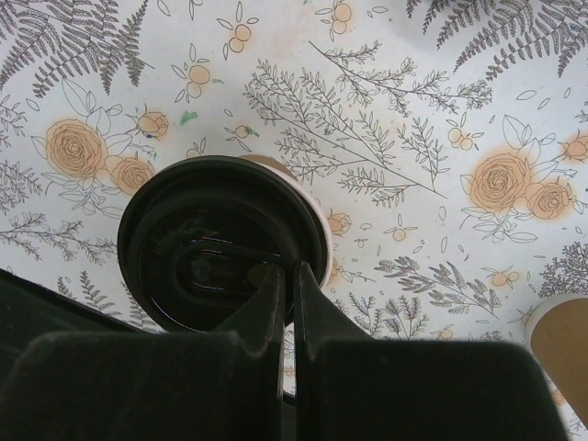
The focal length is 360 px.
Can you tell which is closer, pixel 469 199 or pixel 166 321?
pixel 166 321

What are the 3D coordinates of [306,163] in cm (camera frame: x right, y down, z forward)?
(0.8, -4.1, 24.4)

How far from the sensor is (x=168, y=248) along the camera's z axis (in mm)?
144

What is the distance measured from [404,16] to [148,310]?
215 millimetres

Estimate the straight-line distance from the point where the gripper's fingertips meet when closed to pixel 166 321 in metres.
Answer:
0.060

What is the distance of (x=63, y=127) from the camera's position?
234mm

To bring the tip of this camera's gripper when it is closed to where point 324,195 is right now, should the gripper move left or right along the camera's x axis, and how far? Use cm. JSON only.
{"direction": "right", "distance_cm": 2.2}

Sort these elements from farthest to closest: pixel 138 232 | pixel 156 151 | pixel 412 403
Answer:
pixel 156 151, pixel 138 232, pixel 412 403

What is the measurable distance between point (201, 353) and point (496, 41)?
0.259m

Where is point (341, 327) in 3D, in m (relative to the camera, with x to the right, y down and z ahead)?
(0.011, 0.024, 0.083)

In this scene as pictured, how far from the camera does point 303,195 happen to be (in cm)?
15.1

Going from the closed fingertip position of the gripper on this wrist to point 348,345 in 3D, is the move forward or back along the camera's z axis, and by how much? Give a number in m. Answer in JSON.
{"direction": "back", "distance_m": 0.116}

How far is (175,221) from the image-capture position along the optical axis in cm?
13.9

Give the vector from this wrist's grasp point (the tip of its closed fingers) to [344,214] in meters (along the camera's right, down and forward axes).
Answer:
(0.037, -0.026, 0.107)

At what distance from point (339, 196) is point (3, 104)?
0.227m

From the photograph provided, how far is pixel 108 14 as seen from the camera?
0.697ft

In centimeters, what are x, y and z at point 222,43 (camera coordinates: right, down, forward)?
(-4.4, -11.0, 21.8)

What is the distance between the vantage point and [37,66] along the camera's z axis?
222 millimetres

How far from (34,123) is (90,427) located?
268mm

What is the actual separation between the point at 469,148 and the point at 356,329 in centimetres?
20.3

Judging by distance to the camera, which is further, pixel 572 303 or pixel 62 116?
pixel 572 303

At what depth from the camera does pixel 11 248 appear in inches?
10.37

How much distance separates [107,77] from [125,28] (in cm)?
3.2

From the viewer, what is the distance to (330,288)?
10.87 inches

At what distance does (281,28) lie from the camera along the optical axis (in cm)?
21.6

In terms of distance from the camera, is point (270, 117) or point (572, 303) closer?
point (270, 117)

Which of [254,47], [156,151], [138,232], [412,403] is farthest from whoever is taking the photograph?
[156,151]
